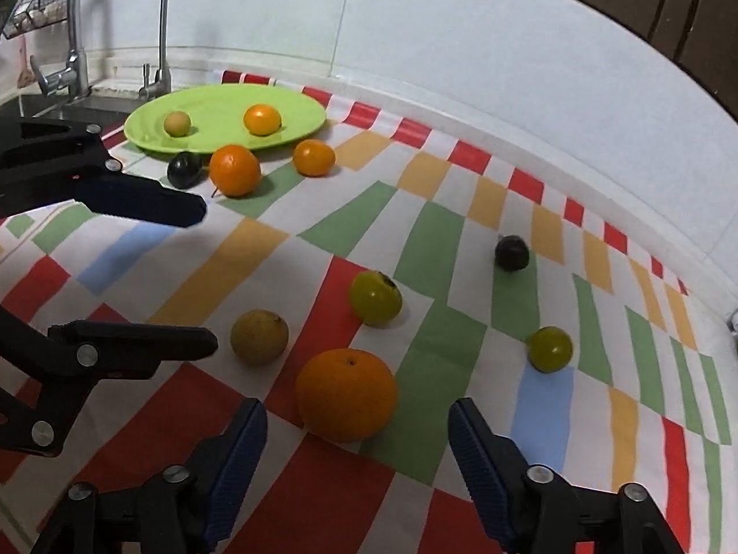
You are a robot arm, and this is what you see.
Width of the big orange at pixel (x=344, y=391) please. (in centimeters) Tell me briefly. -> The big orange at pixel (x=344, y=391) is roughly 4.0 cm across.
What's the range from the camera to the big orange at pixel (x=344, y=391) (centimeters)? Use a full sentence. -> The z-distance from the camera to the big orange at pixel (x=344, y=391) is 12.9 cm.
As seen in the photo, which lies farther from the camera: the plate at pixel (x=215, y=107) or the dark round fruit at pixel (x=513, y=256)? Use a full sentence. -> Between the plate at pixel (x=215, y=107) and the dark round fruit at pixel (x=513, y=256), the greater distance from the camera belongs to the plate.
